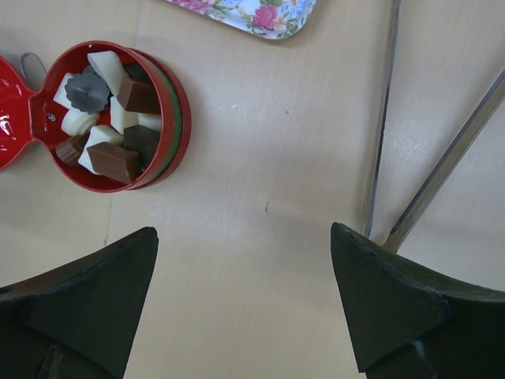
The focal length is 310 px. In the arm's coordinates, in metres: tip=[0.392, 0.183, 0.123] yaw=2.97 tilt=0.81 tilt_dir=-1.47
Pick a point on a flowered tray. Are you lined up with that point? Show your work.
Flowered tray: pixel (269, 19)
Where the gripper would land if it went straight down: (280, 205)
Offset right in the image ~ -0.004 m
Offset up in the image ~ 0.130 m
Image right, in the arm's axes = (cos(yaw), sin(yaw)) = (cos(2.97), sin(2.97)) = (-0.985, 0.171)
Image up, in the arm's axes = (-sin(yaw), cos(yaw)) = (-0.171, -0.985)
Move = offset right * image right + offset up * image up = -0.004 * (-0.985, 0.171) + 0.130 * (-0.171, -0.985) = (-0.018, -0.129) m
New position = tip + move = (0.392, 0.183) + (-0.018, -0.129) = (0.374, 0.054) m
Distance to move = sqrt((-0.018)**2 + (-0.129)**2) = 0.130 m
Lined up (within 0.02 m)? 0.130 >= 0.02, so no
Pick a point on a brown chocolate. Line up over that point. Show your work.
Brown chocolate: pixel (113, 161)
Where the gripper would land if it went straight down: (280, 205)
Offset right in the image ~ -0.108 m
Offset up in the image ~ 0.034 m
Image right, in the arm's axes = (cos(yaw), sin(yaw)) = (cos(2.97), sin(2.97)) = (-0.985, 0.171)
Image up, in the arm's axes = (-sin(yaw), cos(yaw)) = (-0.171, -0.985)
Move = offset right * image right + offset up * image up = -0.108 * (-0.985, 0.171) + 0.034 * (-0.171, -0.985) = (0.101, -0.052) m
New position = tip + move = (0.392, 0.183) + (0.101, -0.052) = (0.493, 0.131) m
Distance to move = sqrt(0.101**2 + (-0.052)**2) = 0.114 m
Already lined up (within 0.02 m)? 0.114 >= 0.02, so no
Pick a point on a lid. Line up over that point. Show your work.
Lid: pixel (14, 94)
Where the gripper would land if it went straight down: (280, 205)
Offset right in the image ~ -0.221 m
Offset up in the image ~ 0.093 m
Image right, in the arm's axes = (cos(yaw), sin(yaw)) = (cos(2.97), sin(2.97)) = (-0.985, 0.171)
Image up, in the arm's axes = (-sin(yaw), cos(yaw)) = (-0.171, -0.985)
Move = offset right * image right + offset up * image up = -0.221 * (-0.985, 0.171) + 0.093 * (-0.171, -0.985) = (0.202, -0.129) m
New position = tip + move = (0.392, 0.183) + (0.202, -0.129) = (0.594, 0.054) m
Distance to move = sqrt(0.202**2 + (-0.129)**2) = 0.240 m
Already lined up (within 0.02 m)? 0.240 >= 0.02, so no
